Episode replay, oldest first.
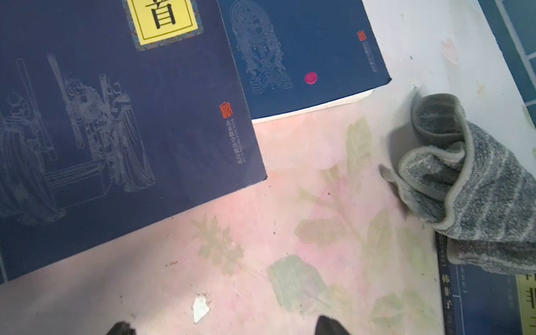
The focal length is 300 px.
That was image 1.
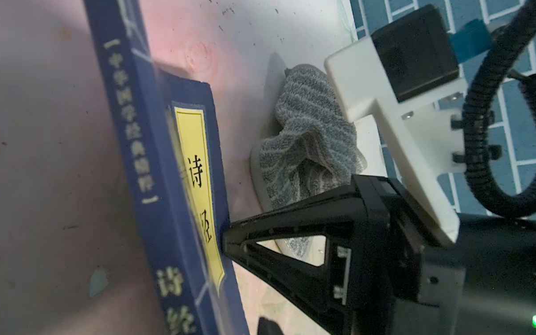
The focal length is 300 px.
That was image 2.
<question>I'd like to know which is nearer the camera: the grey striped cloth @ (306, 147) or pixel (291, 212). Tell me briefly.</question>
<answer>Pixel (291, 212), by the look of it.</answer>
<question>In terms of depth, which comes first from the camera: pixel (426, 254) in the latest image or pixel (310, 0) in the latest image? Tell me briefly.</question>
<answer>Pixel (426, 254) in the latest image, I think.</answer>
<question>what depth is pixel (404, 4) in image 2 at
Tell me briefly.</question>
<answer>Roughly 55.0 cm.</answer>
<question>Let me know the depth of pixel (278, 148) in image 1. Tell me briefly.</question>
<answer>It's roughly 19.4 cm from the lens.</answer>
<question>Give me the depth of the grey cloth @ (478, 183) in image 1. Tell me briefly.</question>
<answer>24.2 cm.</answer>
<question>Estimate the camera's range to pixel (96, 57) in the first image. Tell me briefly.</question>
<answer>Somewhere near 12.2 cm.</answer>
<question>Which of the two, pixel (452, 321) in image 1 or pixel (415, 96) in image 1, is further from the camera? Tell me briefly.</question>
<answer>My answer is pixel (415, 96) in image 1.</answer>
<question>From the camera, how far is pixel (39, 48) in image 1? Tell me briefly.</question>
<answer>About 11.2 cm from the camera.</answer>
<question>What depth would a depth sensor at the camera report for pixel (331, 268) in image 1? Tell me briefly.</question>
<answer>The depth is 20.1 cm.</answer>
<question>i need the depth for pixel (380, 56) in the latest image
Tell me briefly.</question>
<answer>Close to 12.5 cm.</answer>
